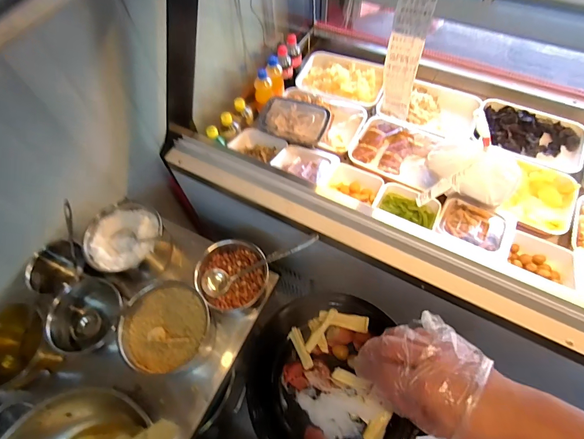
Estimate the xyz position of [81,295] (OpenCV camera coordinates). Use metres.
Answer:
(-0.476, 0.170, 0.742)

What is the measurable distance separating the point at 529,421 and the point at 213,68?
1.203 m

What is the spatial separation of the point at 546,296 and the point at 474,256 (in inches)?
5.92

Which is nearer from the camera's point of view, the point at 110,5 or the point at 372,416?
the point at 372,416

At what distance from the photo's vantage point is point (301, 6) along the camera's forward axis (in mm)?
1345

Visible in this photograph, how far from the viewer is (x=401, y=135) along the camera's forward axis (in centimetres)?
107.7

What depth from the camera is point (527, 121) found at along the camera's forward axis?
108.3 cm

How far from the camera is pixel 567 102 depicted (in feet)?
3.766

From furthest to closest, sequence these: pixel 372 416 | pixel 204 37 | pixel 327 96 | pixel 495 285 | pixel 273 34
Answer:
pixel 273 34 → pixel 327 96 → pixel 204 37 → pixel 495 285 → pixel 372 416

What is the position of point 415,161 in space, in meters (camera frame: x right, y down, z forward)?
(0.380, -0.180, 1.045)

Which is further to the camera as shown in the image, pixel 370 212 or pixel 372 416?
pixel 370 212

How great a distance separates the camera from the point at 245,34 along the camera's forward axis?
113.2 centimetres

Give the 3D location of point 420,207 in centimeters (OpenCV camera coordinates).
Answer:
(33.2, -3.3, 87.9)

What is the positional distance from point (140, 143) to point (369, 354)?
83.9 cm

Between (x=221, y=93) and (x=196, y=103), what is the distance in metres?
0.104

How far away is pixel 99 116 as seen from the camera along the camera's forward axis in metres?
0.805

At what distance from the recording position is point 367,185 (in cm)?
94.9

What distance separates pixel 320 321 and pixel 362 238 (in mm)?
284

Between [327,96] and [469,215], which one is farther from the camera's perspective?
[327,96]

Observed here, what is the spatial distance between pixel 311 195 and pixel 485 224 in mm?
441

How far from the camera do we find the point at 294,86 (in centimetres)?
124.4

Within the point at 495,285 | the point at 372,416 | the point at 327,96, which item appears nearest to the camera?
the point at 372,416

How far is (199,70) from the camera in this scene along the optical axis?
44.29 inches
